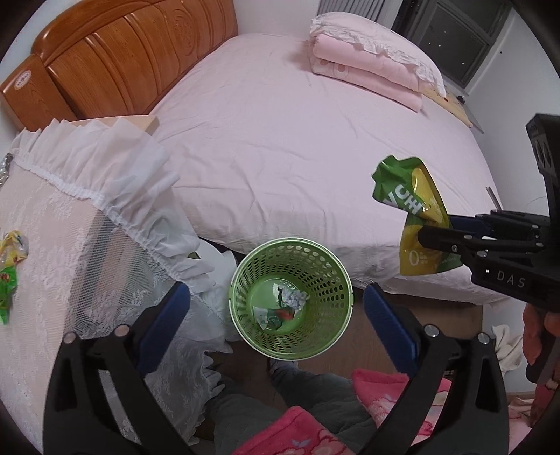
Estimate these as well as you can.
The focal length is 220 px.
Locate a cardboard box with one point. cardboard box not found
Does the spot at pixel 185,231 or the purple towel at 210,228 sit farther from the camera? not in the image
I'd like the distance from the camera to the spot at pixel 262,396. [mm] around 753 mm
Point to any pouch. 417,217
